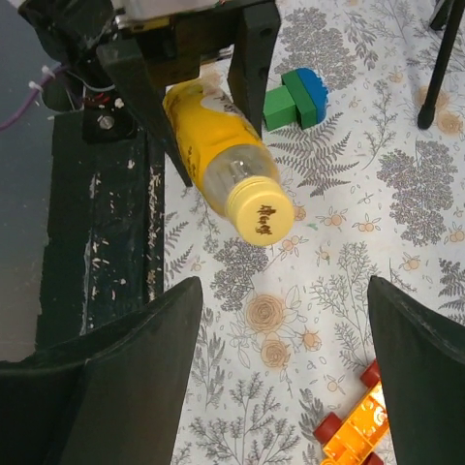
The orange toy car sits 24.9 centimetres from the gripper's fingertips.
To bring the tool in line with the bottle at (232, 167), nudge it left.
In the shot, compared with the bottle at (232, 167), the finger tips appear lower.
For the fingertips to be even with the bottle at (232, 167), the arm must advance 7.3 centimetres.
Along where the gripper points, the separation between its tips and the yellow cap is 4.2 centimetres.
